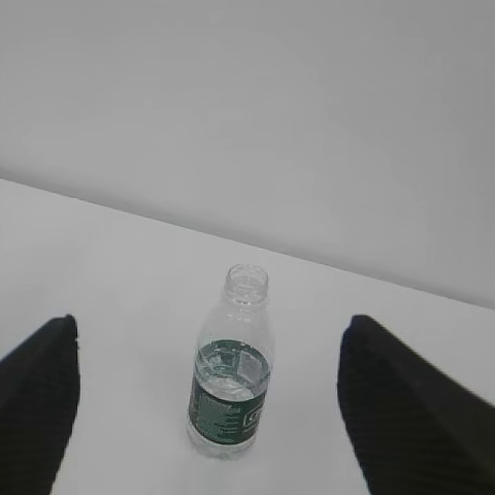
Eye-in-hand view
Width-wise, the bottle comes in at 6 centimetres.
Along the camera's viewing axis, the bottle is 36 centimetres out.
